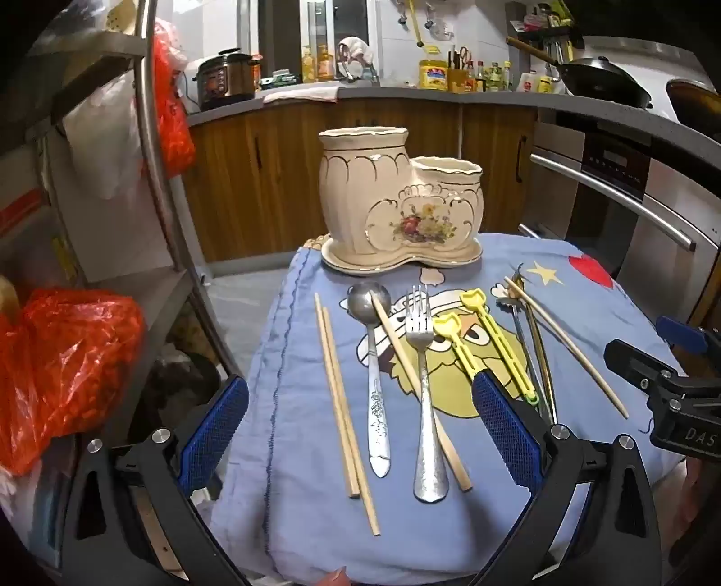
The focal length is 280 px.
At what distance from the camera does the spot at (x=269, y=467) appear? ~13.8 cm.
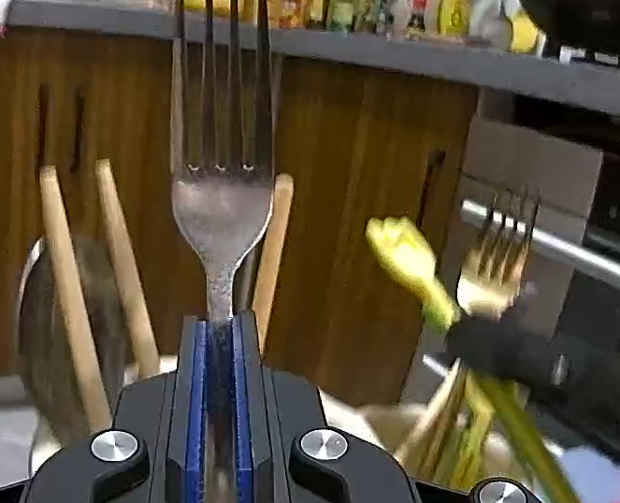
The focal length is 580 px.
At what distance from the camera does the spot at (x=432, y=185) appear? ~76.9 cm.
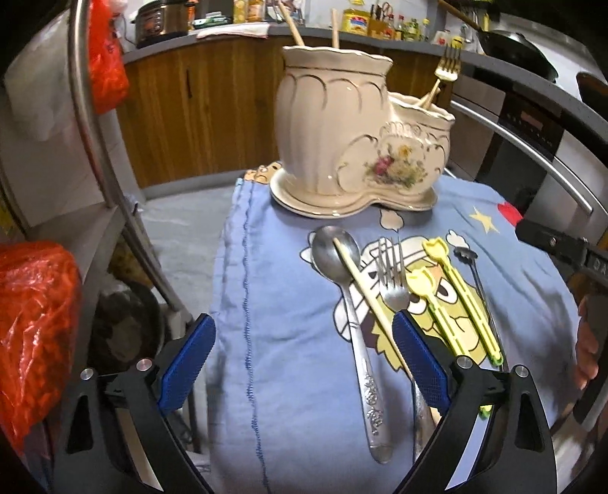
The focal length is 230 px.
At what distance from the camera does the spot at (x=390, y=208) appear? ~23.6 cm.
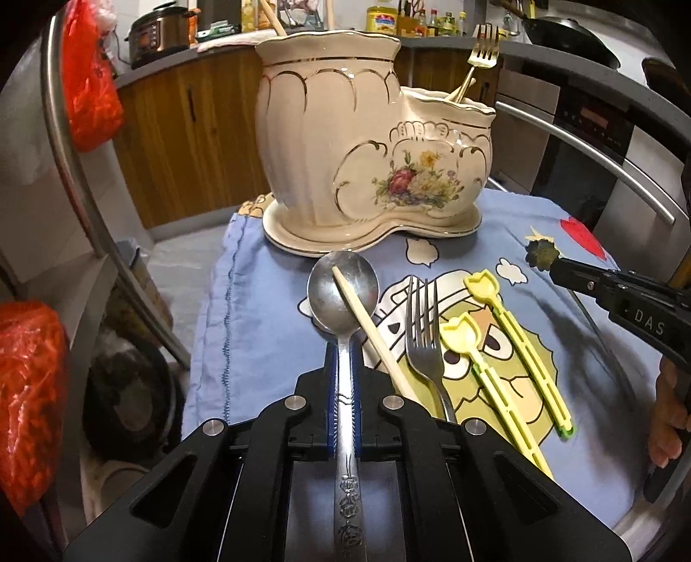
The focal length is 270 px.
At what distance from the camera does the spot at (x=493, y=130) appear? ~54.5 cm.
